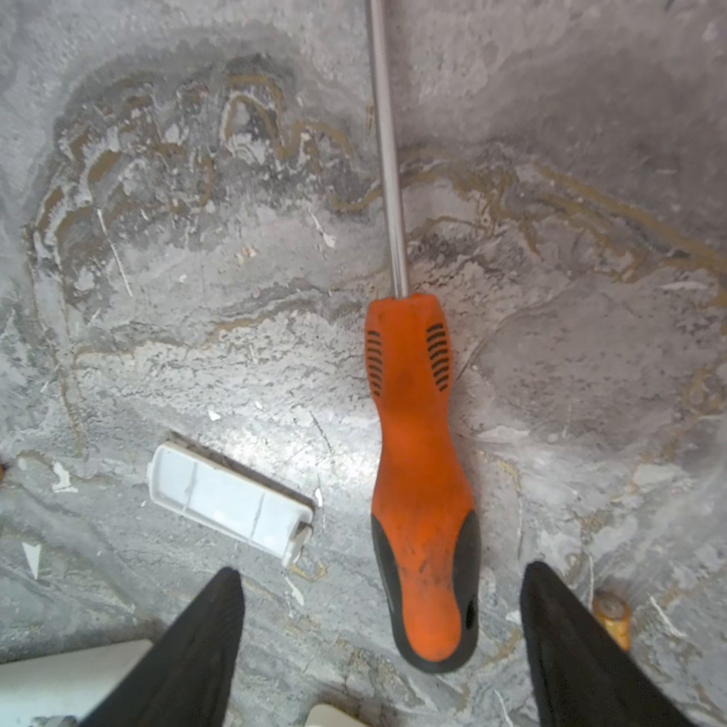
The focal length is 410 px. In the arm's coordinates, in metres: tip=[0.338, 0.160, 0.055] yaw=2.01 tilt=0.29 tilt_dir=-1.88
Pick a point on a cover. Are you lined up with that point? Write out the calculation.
Cover: at (229, 503)
Spot straight below the gripper: (384, 546)
Error right in the image ≈ -0.062 m
Error up in the image ≈ -0.012 m (as if seen from straight overhead; perspective puts the point's pixel above the landing spot)
Image right, in the arm's axes = (cos(yaw), sin(yaw)) = (cos(2.01), sin(2.01)) = (-0.425, 0.905)
Image up, in the arm's axes = (-sin(yaw), cos(yaw)) = (-0.905, -0.425)
Move = error right · image right + error up · image up = -0.062 · (-0.425, 0.905) + (-0.012) · (-0.905, -0.425) = (0.037, -0.051) m
Target = tip + move = (0.338, 0.160) + (0.037, -0.051) = (0.375, 0.109) m
Distance to move = √(0.037² + (-0.051)²) = 0.063 m
Lined up (within 0.02 m)? 0.063 ≥ 0.02, so no
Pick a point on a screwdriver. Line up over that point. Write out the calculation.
Screwdriver: at (418, 479)
Spot straight below the gripper: (384, 546)
Error right in the image ≈ 0.008 m
Error up in the image ≈ 0.019 m
Image right, in the arm's axes = (cos(yaw), sin(yaw)) = (cos(2.01), sin(2.01)) = (-0.425, 0.905)
Image up, in the arm's axes = (-sin(yaw), cos(yaw)) = (-0.905, -0.425)
Move = error right · image right + error up · image up = 0.008 · (-0.425, 0.905) + 0.019 · (-0.905, -0.425) = (-0.021, -0.001) m
Target = tip + move = (0.338, 0.160) + (-0.021, -0.001) = (0.317, 0.159) m
Distance to move = √((-0.021)² + (-0.001)²) = 0.021 m
Lined up already (within 0.02 m)? 0.021 ≥ 0.02, so no
